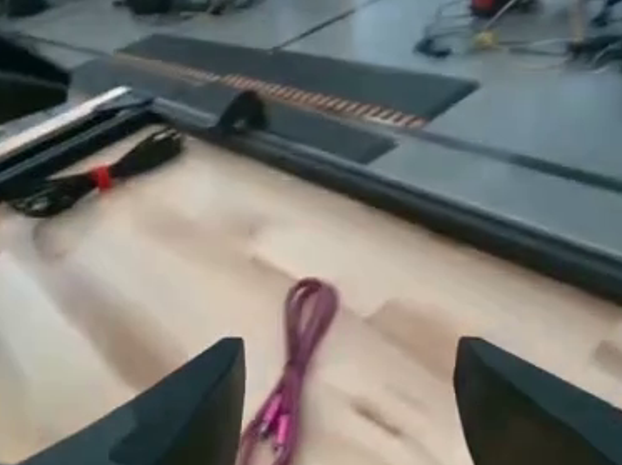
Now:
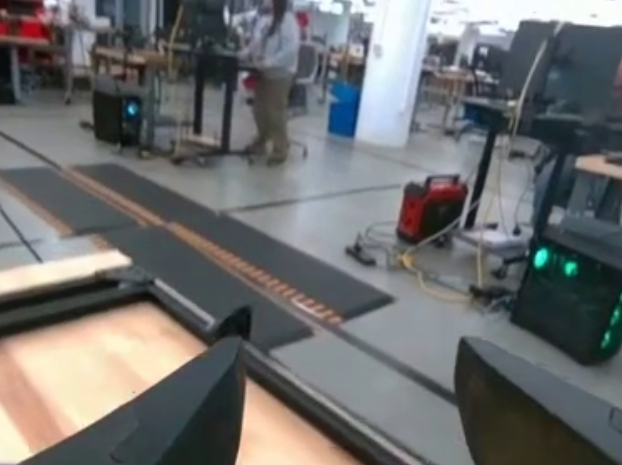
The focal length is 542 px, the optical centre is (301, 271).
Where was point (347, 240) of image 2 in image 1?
[415, 37]
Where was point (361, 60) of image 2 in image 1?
out of view
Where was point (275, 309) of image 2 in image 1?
[351, 131]
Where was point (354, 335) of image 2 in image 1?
[440, 134]
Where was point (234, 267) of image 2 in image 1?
[299, 101]
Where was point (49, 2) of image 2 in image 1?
out of view
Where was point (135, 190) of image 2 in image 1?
[183, 54]
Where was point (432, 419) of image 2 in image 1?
[548, 198]
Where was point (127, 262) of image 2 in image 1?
[127, 89]
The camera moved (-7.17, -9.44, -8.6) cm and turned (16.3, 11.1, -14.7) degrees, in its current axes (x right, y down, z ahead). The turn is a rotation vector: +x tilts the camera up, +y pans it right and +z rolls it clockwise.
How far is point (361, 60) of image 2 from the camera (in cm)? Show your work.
Same point in image 1: out of view, so can't triangulate
Depth by eye: about 584.0 cm
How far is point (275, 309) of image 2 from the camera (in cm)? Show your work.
Same point in image 1: (351, 131)
Lens distortion: small
With the camera's turn undone = (351, 131) rotated by (-16.3, -11.1, 14.7) degrees = (260, 290)
Disparity in y = 290 - 309 = -19 px
Pixels from centre = 290 - 271 = 19 px
Depth = (focal length * move down - pixels from centre * move ahead) / disparity = (542 * (-9.44) - 19 * (-8.6)) / (-19) = (-5116.48 - (-163.4)) / (-19) = -4953.08 / (-19) = 260.7 cm
